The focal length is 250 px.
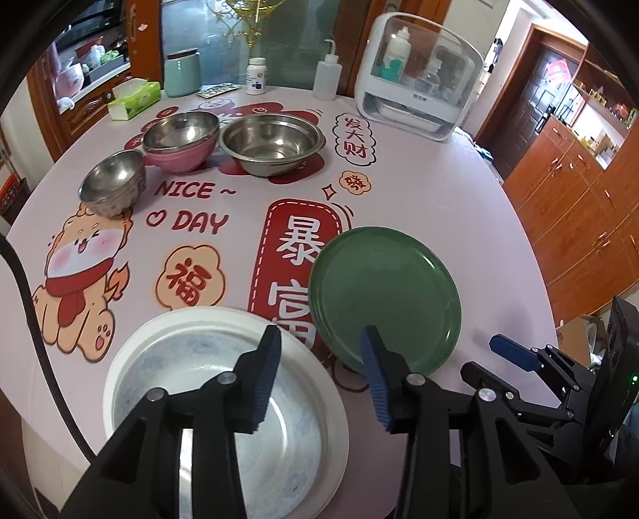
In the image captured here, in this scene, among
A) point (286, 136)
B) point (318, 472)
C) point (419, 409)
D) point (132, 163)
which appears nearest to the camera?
point (419, 409)

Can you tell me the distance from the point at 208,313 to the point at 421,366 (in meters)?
0.211

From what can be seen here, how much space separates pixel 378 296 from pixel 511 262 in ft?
0.965

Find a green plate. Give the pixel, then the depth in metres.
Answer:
(385,296), 0.257 metres

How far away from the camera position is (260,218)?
0.291 m

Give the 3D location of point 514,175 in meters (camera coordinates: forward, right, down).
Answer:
(1.488, 1.699, -0.828)

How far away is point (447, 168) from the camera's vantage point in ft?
1.468

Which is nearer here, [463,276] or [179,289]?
[179,289]

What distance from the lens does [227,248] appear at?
262mm

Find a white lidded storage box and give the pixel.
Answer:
(419, 76)

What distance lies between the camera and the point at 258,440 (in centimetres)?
17.1

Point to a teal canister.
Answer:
[182, 74]

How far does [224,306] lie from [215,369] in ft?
0.208

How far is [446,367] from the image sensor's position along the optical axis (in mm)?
232

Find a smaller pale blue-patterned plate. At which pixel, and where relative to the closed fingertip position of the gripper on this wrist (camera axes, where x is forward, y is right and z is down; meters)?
[296,426], offset (0.051, -0.018, 0.099)

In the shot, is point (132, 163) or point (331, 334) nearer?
point (331, 334)

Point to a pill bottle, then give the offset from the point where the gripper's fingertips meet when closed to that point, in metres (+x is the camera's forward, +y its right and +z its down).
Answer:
(256, 76), offset (0.315, -0.150, -0.508)

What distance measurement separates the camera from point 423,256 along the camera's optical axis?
0.280 metres

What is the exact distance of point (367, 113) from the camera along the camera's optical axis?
475 millimetres

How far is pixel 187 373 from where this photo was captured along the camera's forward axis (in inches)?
7.38

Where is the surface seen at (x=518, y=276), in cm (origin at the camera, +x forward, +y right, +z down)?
(32.6, 35.4, 1.0)

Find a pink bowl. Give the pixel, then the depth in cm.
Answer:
[182, 140], 29.8 cm

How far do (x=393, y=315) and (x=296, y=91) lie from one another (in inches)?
24.50
